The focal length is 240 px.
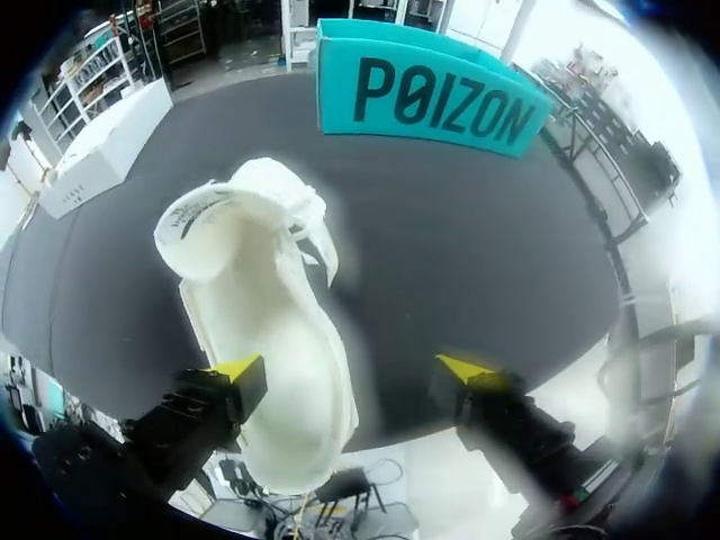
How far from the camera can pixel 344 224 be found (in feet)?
0.849

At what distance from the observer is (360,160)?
30.0 centimetres

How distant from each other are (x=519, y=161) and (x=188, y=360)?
62.3 cm

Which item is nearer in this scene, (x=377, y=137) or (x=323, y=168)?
(x=323, y=168)

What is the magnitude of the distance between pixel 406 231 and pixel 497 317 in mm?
148

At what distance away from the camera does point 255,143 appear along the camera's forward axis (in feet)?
0.993

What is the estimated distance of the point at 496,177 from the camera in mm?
324

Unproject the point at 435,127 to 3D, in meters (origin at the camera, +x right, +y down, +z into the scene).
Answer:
(0.132, -0.231, 0.311)

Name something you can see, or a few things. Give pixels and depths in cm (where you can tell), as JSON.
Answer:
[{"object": "white box", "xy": [107, 152]}, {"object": "teal shoebox", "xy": [433, 95], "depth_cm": 25.5}, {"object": "shoe", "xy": [264, 316]}]

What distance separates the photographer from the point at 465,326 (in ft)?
0.748

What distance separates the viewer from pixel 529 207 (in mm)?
309

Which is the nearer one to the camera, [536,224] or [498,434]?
[498,434]

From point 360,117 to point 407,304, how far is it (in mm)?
269

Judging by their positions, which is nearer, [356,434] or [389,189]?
[356,434]

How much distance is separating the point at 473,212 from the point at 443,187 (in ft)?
0.173

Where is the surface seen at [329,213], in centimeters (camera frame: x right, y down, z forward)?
(-2.7, -6.7, 26.3)

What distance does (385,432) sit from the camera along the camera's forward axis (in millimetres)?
185

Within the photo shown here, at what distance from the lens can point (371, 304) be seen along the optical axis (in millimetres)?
229
